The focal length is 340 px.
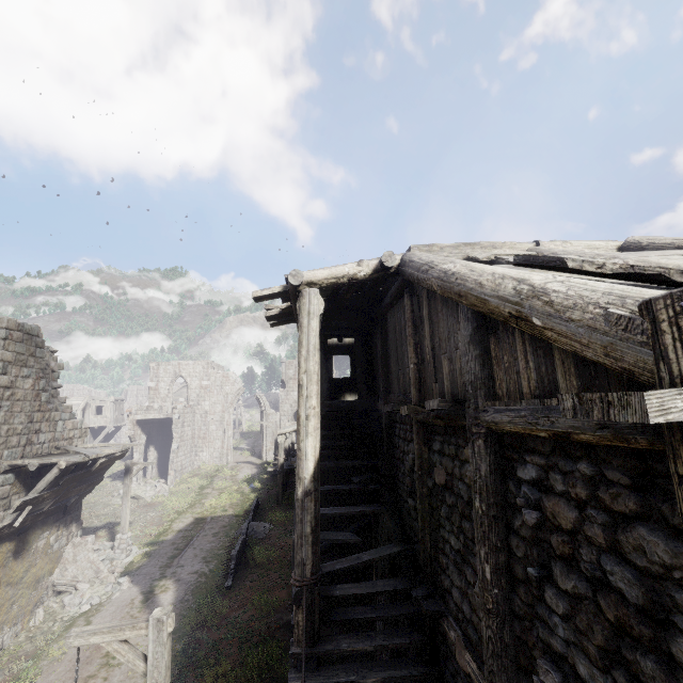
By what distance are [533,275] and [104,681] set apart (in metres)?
15.4

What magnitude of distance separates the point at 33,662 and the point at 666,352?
712 inches

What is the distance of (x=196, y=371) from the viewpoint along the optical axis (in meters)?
35.5

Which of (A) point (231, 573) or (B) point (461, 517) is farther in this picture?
(A) point (231, 573)

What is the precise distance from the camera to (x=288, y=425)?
2880cm

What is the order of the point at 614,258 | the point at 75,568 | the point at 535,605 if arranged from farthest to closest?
the point at 75,568 > the point at 614,258 > the point at 535,605

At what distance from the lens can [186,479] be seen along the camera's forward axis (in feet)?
99.1

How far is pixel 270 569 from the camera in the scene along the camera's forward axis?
15820 millimetres

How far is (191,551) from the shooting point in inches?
698

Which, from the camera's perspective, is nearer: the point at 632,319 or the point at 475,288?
the point at 632,319

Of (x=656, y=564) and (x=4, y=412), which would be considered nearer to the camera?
(x=656, y=564)

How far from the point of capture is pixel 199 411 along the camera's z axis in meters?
34.8

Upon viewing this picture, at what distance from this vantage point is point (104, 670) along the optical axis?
10477 millimetres

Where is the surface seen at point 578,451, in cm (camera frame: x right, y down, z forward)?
(178, 83, 255)

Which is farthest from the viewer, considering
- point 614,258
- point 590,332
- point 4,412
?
point 4,412

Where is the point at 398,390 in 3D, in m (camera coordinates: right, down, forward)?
(1.30, 1.10, 7.77)

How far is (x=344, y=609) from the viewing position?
19.6 ft

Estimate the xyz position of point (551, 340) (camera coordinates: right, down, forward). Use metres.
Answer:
(1.64, 0.00, 2.66)

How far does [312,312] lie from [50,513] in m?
14.9

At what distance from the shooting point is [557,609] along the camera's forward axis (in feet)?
8.86

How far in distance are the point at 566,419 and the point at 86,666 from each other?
15799 mm

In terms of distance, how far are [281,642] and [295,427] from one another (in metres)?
13.7

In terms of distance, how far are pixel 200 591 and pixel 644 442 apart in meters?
17.6
